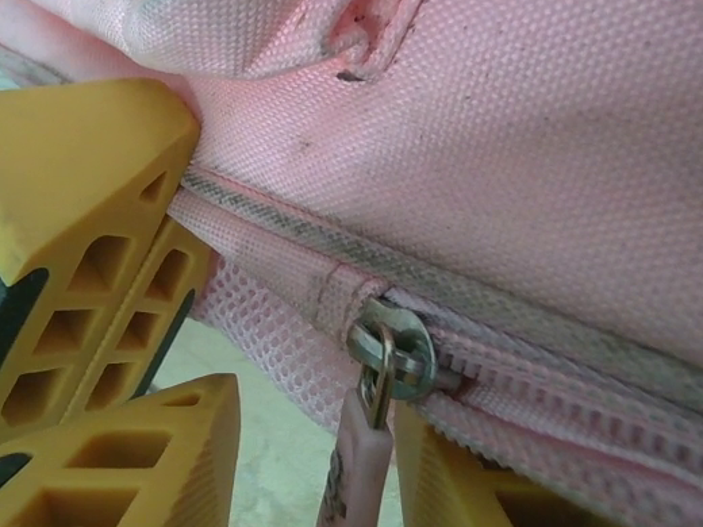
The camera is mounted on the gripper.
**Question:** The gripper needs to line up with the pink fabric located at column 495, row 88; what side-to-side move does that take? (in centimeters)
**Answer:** 2.1 centimeters to the right

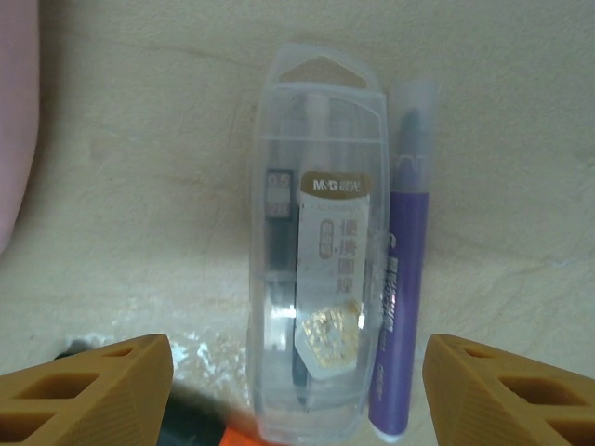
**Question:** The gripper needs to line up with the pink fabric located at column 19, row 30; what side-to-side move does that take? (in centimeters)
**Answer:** 9.5 centimeters to the left

